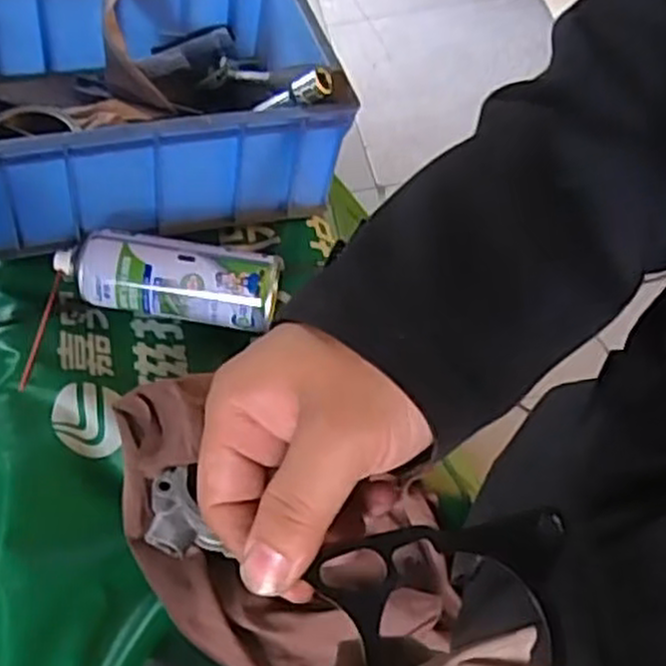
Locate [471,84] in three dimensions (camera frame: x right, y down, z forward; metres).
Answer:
(0.325, -0.594, 1.902)

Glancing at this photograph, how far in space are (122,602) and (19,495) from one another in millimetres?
106

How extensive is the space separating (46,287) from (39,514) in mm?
217

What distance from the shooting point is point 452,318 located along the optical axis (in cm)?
24.9

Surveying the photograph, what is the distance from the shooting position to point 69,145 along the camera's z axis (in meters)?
0.57

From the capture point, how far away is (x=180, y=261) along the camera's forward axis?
61.3 centimetres

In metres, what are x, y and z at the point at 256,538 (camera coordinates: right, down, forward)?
(-0.025, 0.068, 0.252)

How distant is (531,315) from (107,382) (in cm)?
43.2

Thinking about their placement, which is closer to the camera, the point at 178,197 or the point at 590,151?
the point at 590,151

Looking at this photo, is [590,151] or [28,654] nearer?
[590,151]

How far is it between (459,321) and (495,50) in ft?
6.05

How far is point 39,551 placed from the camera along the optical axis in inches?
20.52

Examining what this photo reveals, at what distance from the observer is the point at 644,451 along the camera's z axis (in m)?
0.31

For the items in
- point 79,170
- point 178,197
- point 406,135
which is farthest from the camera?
point 406,135

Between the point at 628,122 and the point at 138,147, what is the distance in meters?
0.40

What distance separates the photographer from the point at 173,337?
2.124 feet

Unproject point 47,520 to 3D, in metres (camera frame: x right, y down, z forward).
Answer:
(-0.204, 0.134, 0.537)

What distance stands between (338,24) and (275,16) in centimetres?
119.3

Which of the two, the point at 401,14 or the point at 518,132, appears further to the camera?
the point at 401,14

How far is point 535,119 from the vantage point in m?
0.30

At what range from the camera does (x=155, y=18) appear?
29.84 inches

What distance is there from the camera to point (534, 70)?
1982mm

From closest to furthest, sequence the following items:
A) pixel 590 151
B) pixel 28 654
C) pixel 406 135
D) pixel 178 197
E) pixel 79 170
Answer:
pixel 590 151
pixel 28 654
pixel 79 170
pixel 178 197
pixel 406 135
